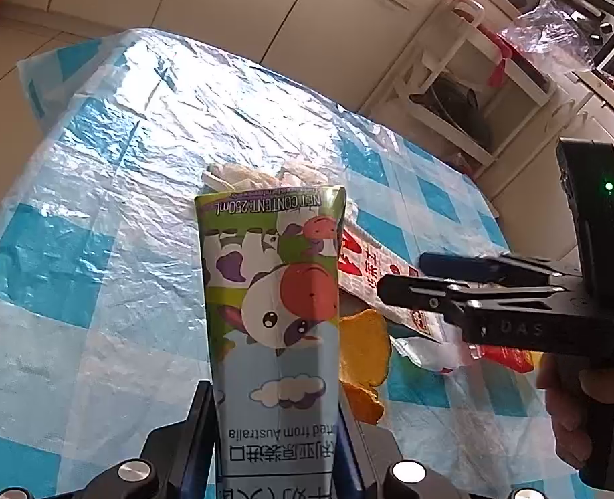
Relative to the camera, is pixel (606,425) farther off than pixel (340,81)?
A) Yes B) No

B)

Depth reading at pixel (382,73)?
A) 1.257 metres B) 2.000 metres

A)

How far away from the viewer does pixel (237,9) sit?
A) 9.367 metres B) 4.574 metres C) 1.091 metres D) 2.234 metres

C)

What's the distance to pixel (252,104) from the camera position?
A) 0.368 metres B) 0.621 metres

A)

How far back from pixel (295,404) is pixel (368,132) along the optical axis?
A) 0.892 metres B) 0.582 metres C) 1.367 metres D) 0.380 metres

D)

